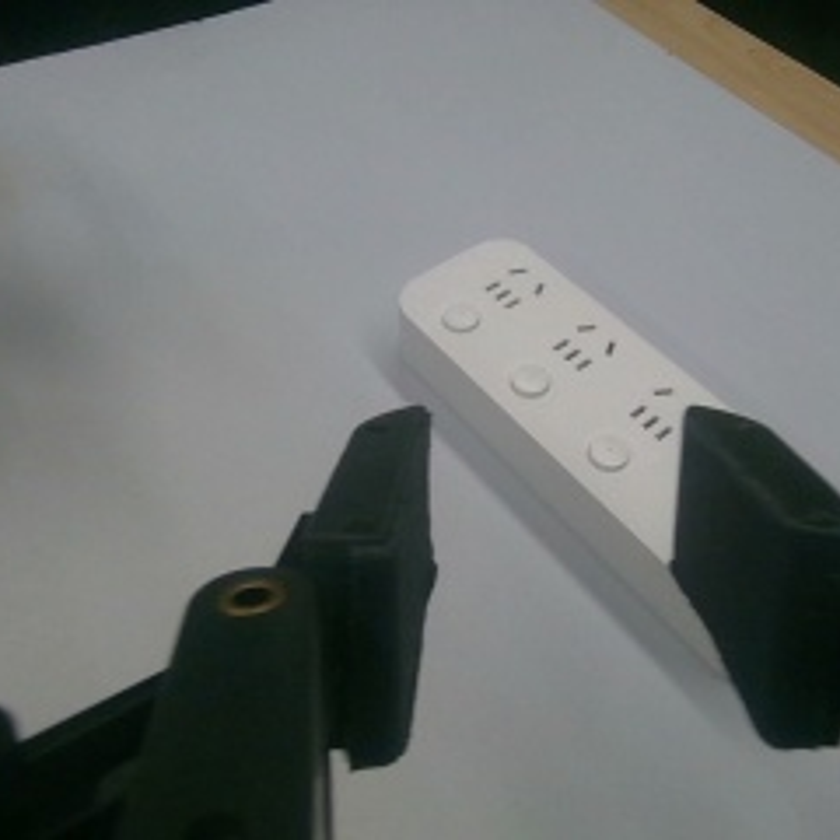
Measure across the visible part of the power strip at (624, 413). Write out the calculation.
Physical size ≈ 7.1 cm
Opposite edges: (542, 497), (673, 365)
Apparent size = √((673 − 542)² + (497 − 365)²) = 186 px
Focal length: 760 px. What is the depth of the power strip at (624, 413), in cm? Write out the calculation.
Distance from the camera = focal length × physical size ÷ apparent size = 760 × 7.1 ÷ 186 = 29.0 cm
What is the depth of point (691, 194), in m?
0.406
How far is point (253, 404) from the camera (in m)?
0.316
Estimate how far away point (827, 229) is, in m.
0.391
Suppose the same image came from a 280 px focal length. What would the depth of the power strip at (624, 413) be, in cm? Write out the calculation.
Distance from the camera = focal length × physical size ÷ apparent size = 280 × 7.1 ÷ 186 = 10.7 cm
